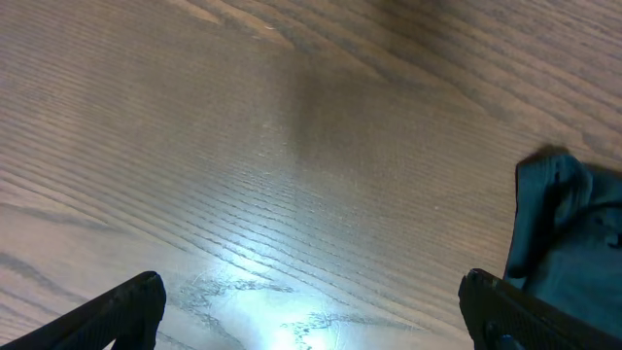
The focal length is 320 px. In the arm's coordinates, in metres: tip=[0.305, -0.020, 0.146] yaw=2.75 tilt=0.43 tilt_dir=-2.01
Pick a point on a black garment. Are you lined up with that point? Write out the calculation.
Black garment: pixel (565, 259)
Going straight down, the gripper lands at: (308, 213)
Gap right in the image ~ 0.207 m
Gap up in the image ~ -0.034 m
Image right, in the arm's axes = (cos(yaw), sin(yaw)) = (cos(2.75), sin(2.75)) = (-0.924, 0.382)
Image up, in the arm's axes = (-sin(yaw), cos(yaw)) = (-0.382, -0.924)
Move = gap right * image right + gap up * image up = 0.207 * (-0.924, 0.382) + (-0.034) * (-0.382, -0.924) = (-0.178, 0.110) m
Goal = tip + move = (0.305, -0.020) + (-0.178, 0.110) = (0.127, 0.090) m
Length of the move = sqrt((-0.178)**2 + 0.110**2) = 0.209 m
Lined up (within 0.02 m)? 0.209 >= 0.02, so no
